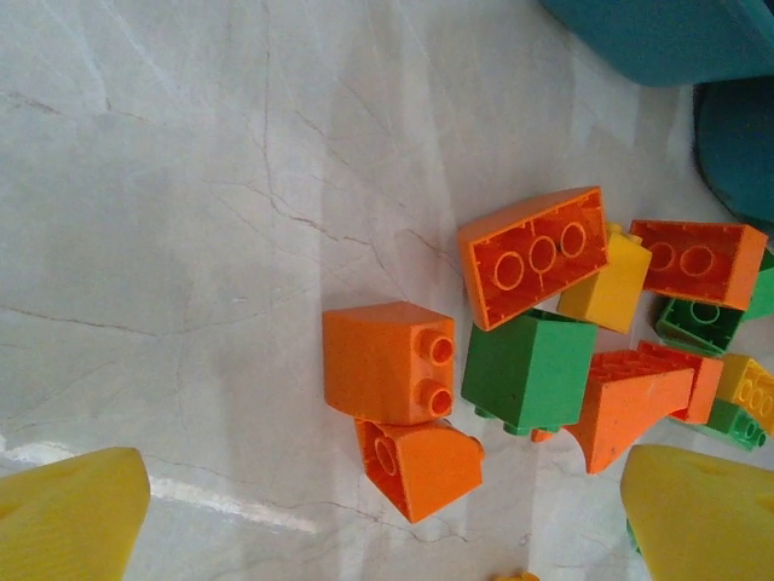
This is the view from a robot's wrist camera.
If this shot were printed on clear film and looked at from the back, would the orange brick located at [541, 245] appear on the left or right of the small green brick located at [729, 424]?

right

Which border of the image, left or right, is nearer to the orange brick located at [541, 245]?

right

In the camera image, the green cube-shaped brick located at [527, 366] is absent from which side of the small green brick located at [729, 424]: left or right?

right

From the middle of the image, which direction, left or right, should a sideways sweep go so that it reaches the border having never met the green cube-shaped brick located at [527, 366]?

left

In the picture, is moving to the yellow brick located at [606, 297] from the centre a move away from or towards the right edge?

towards

